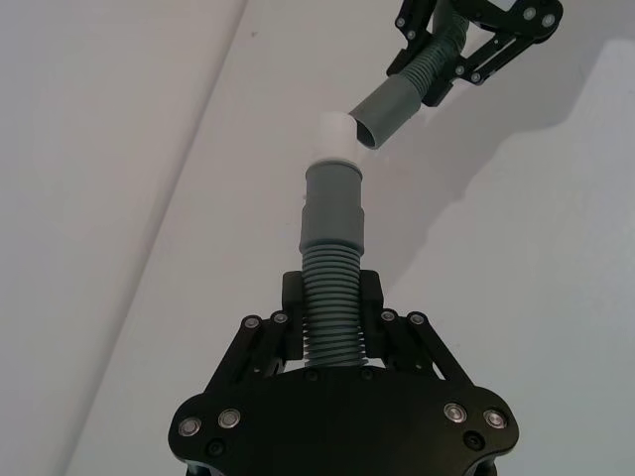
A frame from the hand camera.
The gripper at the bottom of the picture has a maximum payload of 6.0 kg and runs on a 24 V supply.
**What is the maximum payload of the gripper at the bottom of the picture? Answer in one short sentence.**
Its maximum payload is 6.0 kg.

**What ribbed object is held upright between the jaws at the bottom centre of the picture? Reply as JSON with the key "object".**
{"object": "hose"}

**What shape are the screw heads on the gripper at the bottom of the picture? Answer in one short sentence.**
The screw heads are round.

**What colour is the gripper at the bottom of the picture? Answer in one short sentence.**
The gripper is black.

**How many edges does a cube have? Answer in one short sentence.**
A cube has 12 edges.

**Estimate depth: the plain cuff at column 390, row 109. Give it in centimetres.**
17.6 centimetres.

